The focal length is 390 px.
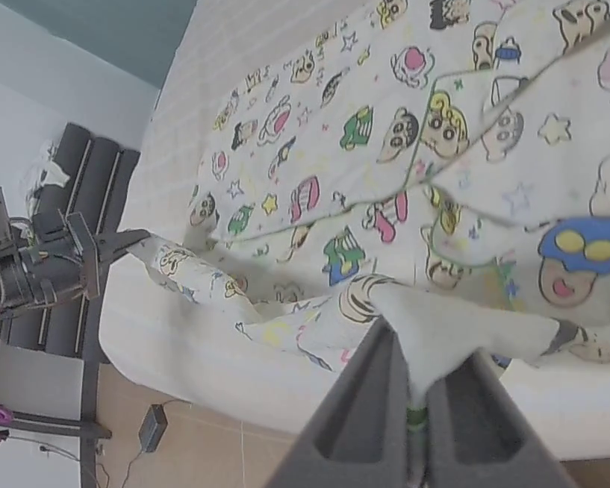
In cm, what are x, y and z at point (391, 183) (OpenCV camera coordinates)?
(6.7, -4.5, 29.8)

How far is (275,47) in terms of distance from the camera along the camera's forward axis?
0.551m

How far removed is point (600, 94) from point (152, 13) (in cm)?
228.2

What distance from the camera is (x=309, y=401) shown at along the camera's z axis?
351 mm

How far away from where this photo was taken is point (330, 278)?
34.4cm

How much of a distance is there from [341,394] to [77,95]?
2511 millimetres

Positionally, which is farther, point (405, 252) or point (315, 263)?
point (315, 263)

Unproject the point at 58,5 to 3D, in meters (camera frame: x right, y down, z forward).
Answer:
(-1.450, -1.155, 1.757)

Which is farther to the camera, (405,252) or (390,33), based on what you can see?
(390,33)

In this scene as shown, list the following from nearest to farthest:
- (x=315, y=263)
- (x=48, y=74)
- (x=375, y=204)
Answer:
(x=375, y=204), (x=315, y=263), (x=48, y=74)

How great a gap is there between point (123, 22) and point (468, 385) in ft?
7.919

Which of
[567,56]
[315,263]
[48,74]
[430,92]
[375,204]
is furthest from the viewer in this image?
[48,74]

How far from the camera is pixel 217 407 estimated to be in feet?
1.602

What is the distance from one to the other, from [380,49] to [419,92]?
91 mm

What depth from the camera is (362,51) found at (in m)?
0.383

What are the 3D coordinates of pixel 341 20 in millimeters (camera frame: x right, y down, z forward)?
(34, -258, 402)

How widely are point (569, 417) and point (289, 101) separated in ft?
1.427

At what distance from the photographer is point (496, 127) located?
0.238 m

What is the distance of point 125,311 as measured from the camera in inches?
29.27

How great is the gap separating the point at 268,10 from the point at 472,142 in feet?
1.775

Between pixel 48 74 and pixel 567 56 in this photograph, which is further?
pixel 48 74

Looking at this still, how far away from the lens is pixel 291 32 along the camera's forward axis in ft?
1.725

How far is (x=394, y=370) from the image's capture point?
77 mm
